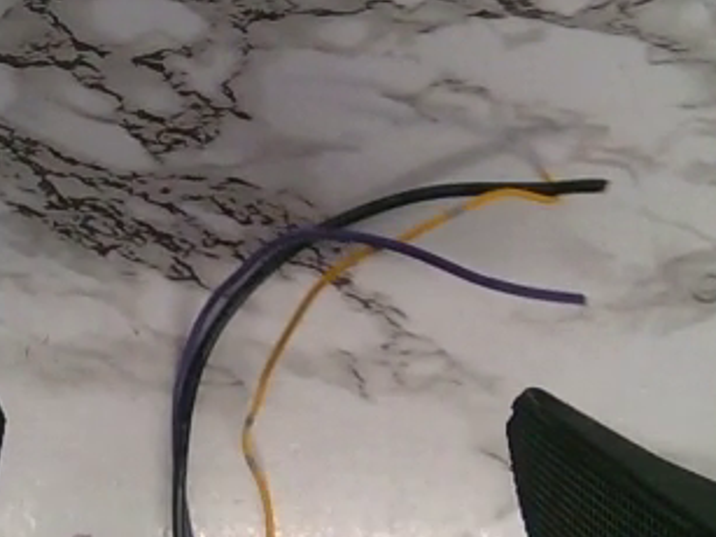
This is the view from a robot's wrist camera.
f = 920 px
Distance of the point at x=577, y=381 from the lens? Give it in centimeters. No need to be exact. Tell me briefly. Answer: From where the picture was taken, the point at x=577, y=381 is about 19 cm away.
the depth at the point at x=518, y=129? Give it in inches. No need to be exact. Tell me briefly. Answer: Relative to the camera, the point at x=518, y=129 sits at a depth of 7 in.
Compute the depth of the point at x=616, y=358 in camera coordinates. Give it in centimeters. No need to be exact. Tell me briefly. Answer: From the lens, the point at x=616, y=358 is about 19 cm away.
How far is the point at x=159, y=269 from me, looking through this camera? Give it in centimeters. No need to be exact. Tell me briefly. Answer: In camera coordinates, the point at x=159, y=269 has a depth of 17 cm.
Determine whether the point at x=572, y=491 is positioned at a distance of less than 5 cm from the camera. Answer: No.
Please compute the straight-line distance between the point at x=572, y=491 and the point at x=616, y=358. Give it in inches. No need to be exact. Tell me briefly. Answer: The 3D distance between the point at x=572, y=491 and the point at x=616, y=358 comes to 3 in.
